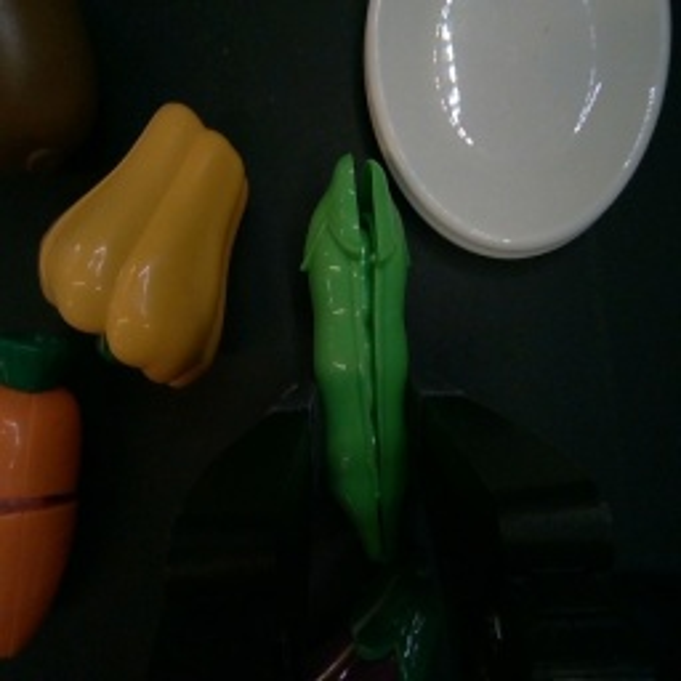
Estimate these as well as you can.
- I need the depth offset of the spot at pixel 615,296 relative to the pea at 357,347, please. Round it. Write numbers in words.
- one inch
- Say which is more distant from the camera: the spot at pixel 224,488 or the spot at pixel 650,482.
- the spot at pixel 650,482
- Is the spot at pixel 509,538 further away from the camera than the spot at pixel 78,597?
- no
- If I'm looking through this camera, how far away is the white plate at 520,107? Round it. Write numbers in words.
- six inches
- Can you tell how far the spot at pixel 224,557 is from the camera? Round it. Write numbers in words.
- three inches
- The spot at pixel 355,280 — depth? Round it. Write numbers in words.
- five inches
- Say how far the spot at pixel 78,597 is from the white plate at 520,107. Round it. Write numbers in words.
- eight inches
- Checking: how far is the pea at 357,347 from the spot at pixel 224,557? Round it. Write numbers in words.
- three inches
